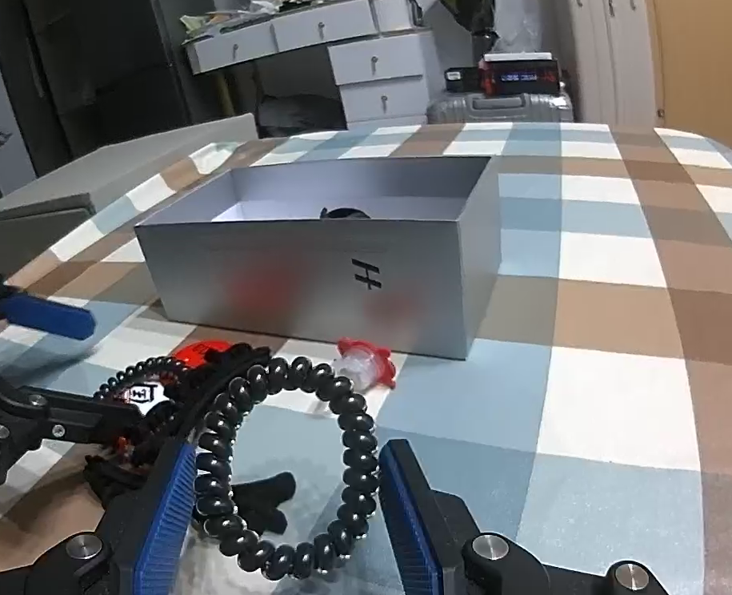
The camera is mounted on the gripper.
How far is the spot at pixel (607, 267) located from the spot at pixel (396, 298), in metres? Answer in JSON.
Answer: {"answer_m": 0.14}
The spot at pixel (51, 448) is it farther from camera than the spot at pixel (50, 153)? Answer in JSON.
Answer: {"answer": false}
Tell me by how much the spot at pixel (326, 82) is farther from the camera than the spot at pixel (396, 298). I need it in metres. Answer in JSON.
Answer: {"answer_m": 1.91}
